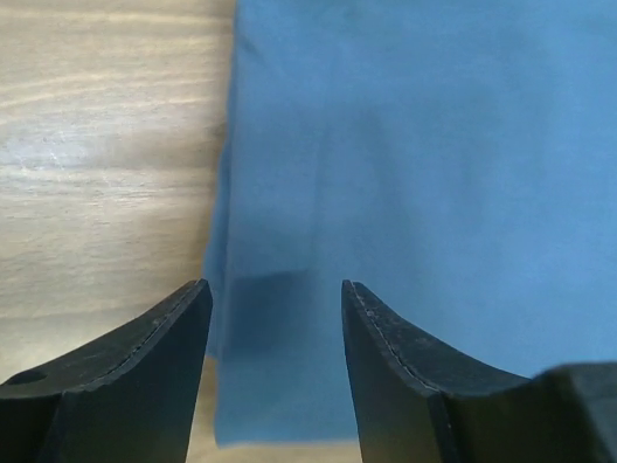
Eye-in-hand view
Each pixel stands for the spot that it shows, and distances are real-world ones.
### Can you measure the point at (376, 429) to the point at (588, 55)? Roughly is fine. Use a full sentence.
Measured in 3D, the distance from the point at (376, 429) to the point at (588, 55) is 19 centimeters.

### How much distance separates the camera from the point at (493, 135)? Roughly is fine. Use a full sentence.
The camera's distance to the point at (493, 135) comes out to 19 centimeters.

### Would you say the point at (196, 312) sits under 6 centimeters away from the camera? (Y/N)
N

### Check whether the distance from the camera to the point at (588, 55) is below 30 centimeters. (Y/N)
Y

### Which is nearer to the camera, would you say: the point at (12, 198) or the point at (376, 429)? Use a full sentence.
Of the point at (12, 198) and the point at (376, 429), the camera is closer to the point at (376, 429).

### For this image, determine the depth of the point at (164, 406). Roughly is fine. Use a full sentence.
The point at (164, 406) sits 10 centimeters from the camera.

